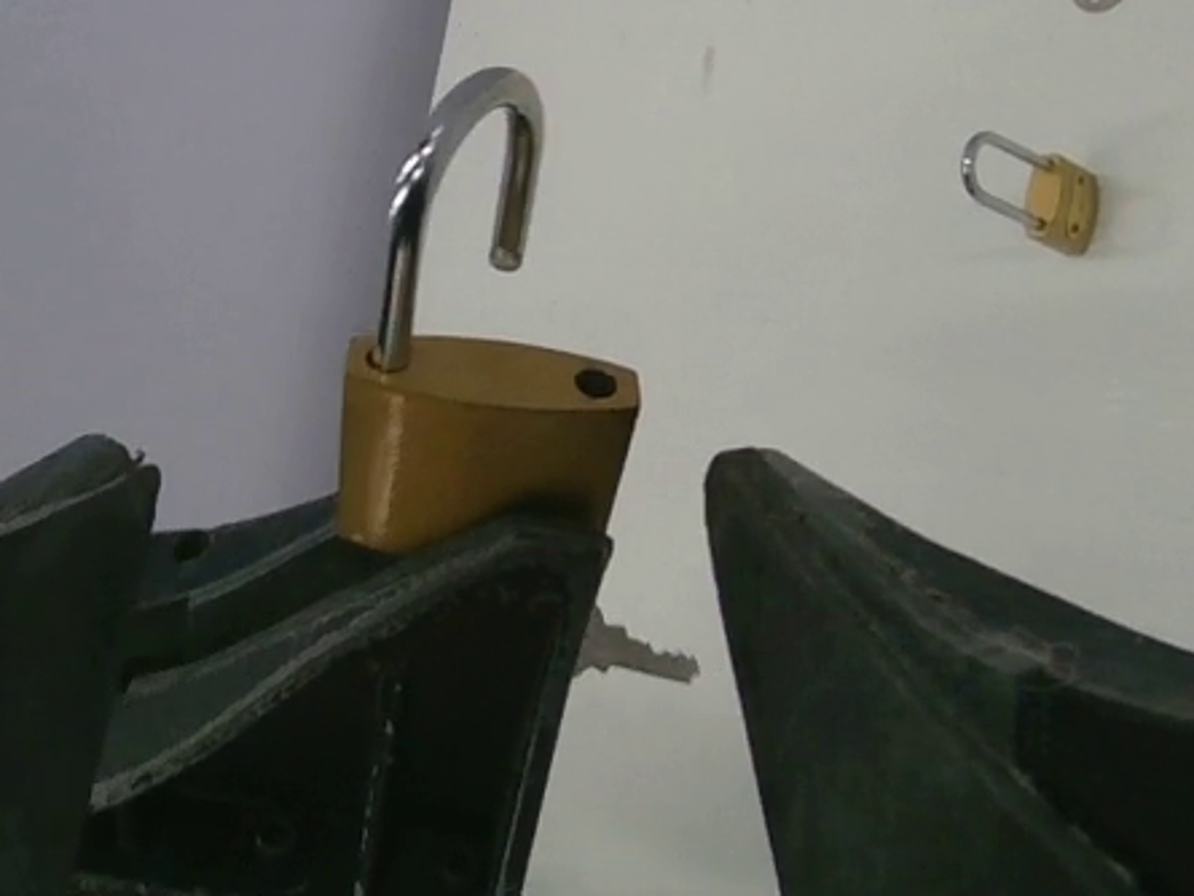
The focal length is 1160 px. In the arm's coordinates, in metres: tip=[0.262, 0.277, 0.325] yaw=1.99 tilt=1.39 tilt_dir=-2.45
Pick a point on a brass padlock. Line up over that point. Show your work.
Brass padlock: at (489, 425)
Going straight down, the gripper lands at: (425, 468)
Offset right in the picture ≈ 0.012 m
Offset up in the picture ≈ 0.003 m
Picture right, in the arm's axes = (cos(yaw), sin(yaw)) = (cos(1.99), sin(1.99)) = (-0.407, 0.913)
Picture up, in the arm's axes = (-sin(yaw), cos(yaw)) = (-0.913, -0.407)
Move = offset right · picture right + offset up · picture up = 0.012 · (-0.407, 0.913) + 0.003 · (-0.913, -0.407) = (-0.008, 0.010) m
Goal = tip + move = (0.262, 0.277) + (-0.008, 0.010) = (0.254, 0.287) m
Distance to move = √((-0.008)² + 0.010²) = 0.013 m
Lined up to begin with (within 0.02 m)? 0.013 < 0.02, so yes
